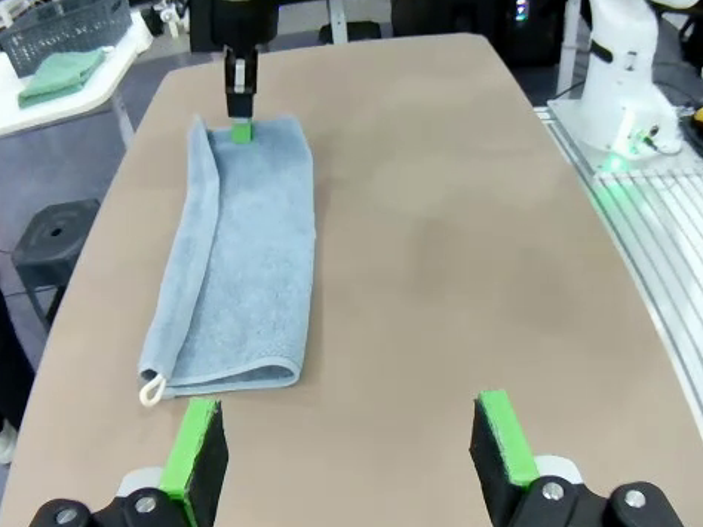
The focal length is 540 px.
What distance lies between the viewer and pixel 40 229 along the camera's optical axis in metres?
1.418

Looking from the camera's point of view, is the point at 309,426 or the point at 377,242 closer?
the point at 309,426

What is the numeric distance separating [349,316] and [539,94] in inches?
75.29

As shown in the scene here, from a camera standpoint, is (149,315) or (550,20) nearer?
(149,315)

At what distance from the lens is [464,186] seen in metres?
0.609

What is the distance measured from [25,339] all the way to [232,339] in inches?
63.49

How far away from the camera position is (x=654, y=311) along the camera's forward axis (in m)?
0.625

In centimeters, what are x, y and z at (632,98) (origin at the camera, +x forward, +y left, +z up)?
(78.3, -46.7, 27.4)

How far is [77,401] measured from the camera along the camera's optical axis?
17.54 inches

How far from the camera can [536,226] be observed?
552mm

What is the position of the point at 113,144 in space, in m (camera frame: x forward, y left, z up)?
(2.541, 1.221, 0.612)

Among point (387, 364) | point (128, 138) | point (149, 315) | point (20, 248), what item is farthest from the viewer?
point (20, 248)

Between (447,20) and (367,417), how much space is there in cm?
180.7

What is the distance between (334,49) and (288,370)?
2.209 feet

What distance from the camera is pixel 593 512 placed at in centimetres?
9.7

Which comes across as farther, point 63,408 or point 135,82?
point 135,82

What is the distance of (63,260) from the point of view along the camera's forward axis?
131.0 cm

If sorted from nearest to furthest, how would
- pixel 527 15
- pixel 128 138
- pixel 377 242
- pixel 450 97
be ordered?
pixel 377 242
pixel 450 97
pixel 128 138
pixel 527 15

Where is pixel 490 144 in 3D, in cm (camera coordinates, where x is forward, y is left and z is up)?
(66.7, -17.8, 15.3)

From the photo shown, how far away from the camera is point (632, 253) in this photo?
69.8 cm

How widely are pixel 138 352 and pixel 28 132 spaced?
9.819 ft

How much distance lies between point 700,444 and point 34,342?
192.7cm

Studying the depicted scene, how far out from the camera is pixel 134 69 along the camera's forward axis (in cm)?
319.2
